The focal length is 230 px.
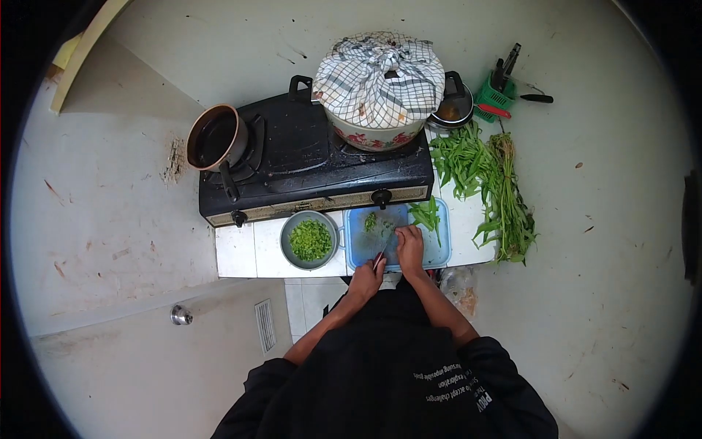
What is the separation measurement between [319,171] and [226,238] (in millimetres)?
431

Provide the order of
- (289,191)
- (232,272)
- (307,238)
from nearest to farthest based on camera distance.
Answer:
(289,191) → (307,238) → (232,272)

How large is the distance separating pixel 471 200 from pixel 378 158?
13.22 inches

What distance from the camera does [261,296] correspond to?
1.16 meters

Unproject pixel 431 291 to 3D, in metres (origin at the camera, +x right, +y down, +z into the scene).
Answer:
(0.169, 0.143, 0.472)

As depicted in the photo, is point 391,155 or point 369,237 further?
point 369,237

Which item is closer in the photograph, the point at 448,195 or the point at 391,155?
the point at 391,155

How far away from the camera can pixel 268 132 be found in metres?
0.57

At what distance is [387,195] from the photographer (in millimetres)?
580

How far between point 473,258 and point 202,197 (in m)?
0.88

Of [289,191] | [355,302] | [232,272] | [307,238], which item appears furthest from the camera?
[232,272]

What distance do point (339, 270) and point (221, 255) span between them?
1.441ft

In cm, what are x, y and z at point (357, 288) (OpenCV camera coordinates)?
(0.2, 14.7, 53.3)

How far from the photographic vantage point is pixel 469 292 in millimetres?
1033

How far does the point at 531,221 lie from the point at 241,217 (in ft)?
2.98

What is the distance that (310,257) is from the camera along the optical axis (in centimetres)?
64.4

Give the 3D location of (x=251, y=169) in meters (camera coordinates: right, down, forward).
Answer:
(-0.284, -0.158, 0.550)

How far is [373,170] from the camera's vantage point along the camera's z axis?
1.794 feet

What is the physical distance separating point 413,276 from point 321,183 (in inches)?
12.65

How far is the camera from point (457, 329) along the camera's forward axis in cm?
38.4

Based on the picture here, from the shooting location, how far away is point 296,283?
1.47m

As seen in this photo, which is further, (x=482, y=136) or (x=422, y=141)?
(x=482, y=136)

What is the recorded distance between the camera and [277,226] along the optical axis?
69.2 centimetres
